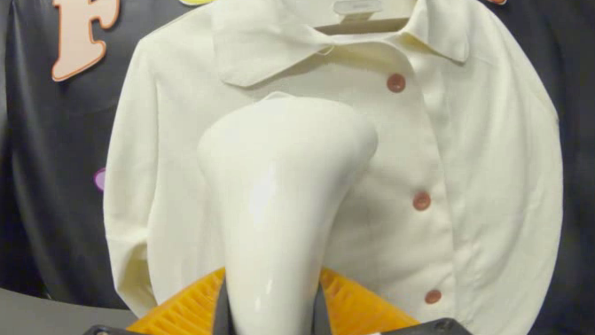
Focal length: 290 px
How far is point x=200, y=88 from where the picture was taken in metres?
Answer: Around 0.191 metres
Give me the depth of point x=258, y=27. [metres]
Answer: Around 0.190 metres
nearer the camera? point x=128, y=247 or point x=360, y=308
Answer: Point x=360, y=308
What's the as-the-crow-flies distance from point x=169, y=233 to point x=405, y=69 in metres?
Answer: Around 0.211 metres
